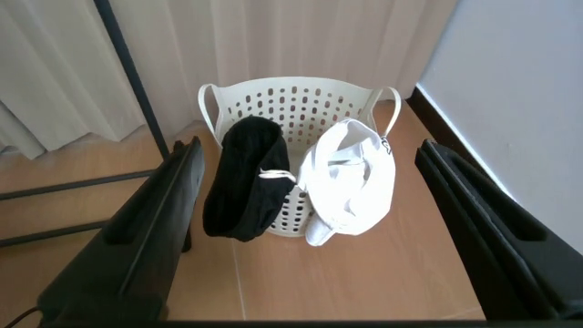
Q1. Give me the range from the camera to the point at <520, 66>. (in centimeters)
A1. around 81.6 centimetres

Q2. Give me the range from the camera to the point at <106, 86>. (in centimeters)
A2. around 89.9 centimetres

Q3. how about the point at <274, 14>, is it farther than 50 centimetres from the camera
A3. yes

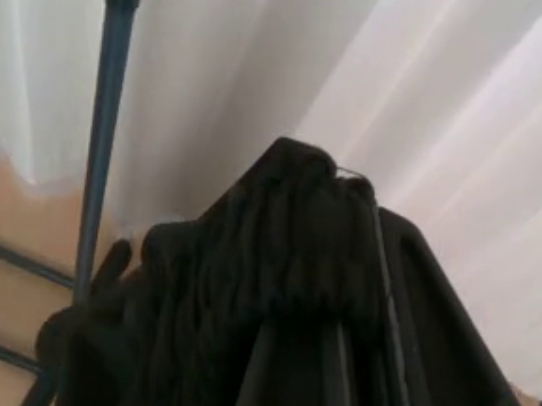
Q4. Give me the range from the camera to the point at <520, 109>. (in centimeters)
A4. around 75.8 centimetres

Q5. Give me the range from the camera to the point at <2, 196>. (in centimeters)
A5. around 119.2 centimetres

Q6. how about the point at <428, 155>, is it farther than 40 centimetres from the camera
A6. yes

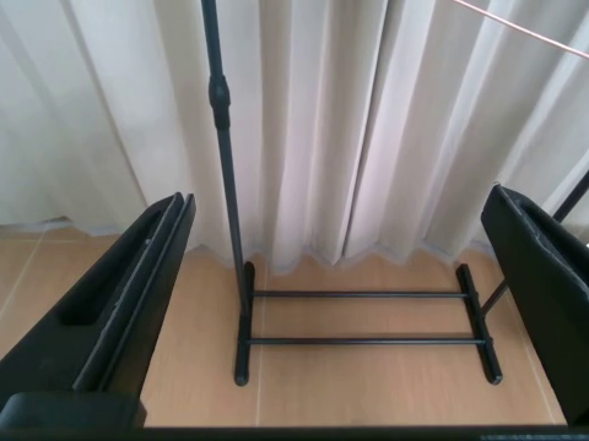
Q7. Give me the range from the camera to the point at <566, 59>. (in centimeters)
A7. around 83.7 centimetres

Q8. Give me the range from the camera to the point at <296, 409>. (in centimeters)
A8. around 111.9 centimetres

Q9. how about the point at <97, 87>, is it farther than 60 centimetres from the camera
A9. yes

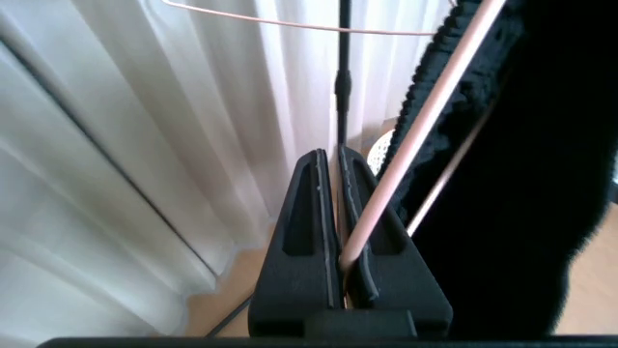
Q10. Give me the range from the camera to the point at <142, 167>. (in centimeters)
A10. around 69.0 centimetres

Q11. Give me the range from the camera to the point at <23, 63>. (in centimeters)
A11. around 46.1 centimetres

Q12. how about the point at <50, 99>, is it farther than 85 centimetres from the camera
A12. no

